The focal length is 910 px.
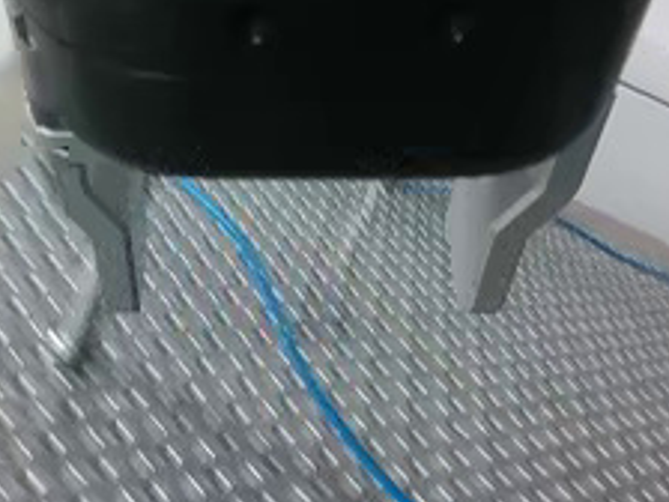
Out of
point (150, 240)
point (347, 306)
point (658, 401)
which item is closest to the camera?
point (150, 240)

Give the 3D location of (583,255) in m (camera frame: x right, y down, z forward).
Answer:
(0.186, 0.003, 0.709)

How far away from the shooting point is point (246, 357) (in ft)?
1.339

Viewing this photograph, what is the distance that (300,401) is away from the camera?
1.304 feet

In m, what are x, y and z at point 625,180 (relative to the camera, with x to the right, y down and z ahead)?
(0.385, -0.094, 1.265)

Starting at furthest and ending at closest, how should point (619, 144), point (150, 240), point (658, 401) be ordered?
point (619, 144), point (658, 401), point (150, 240)

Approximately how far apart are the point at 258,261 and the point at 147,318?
98 mm

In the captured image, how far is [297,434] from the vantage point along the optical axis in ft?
1.238

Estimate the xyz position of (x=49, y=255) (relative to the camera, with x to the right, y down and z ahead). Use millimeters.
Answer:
(-129, 2, 401)

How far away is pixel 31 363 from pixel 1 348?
0.013 meters

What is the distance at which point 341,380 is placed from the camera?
0.426 metres

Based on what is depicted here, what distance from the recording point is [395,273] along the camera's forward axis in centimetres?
54.2

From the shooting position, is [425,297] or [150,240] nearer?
[150,240]

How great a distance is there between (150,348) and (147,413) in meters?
0.041

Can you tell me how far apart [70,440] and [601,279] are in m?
0.464

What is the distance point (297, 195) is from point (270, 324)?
15.1 centimetres

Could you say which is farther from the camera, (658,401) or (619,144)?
(619,144)

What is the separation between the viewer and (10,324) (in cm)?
35.1

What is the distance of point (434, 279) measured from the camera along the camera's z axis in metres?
0.558

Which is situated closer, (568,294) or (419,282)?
(419,282)

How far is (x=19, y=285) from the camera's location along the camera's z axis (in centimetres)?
37.4

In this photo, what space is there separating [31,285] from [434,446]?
0.192 meters

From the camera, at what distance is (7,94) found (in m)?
0.508
